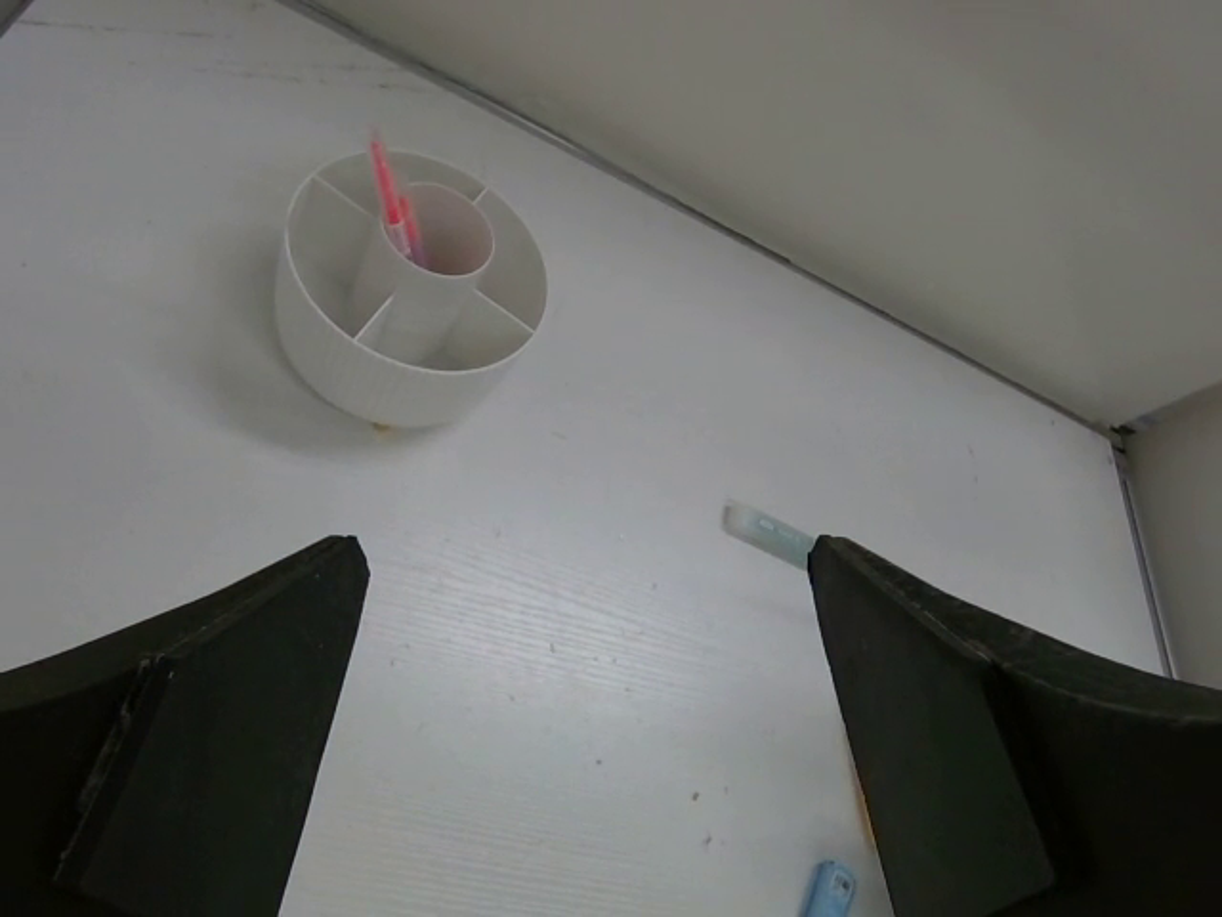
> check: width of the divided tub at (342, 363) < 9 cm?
No
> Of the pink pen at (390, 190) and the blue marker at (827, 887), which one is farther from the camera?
The blue marker
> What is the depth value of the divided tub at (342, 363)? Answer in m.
Approx. 0.394 m
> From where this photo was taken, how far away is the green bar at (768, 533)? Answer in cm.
Approx. 57.3 cm
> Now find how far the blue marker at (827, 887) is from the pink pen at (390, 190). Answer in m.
Approx. 0.492 m
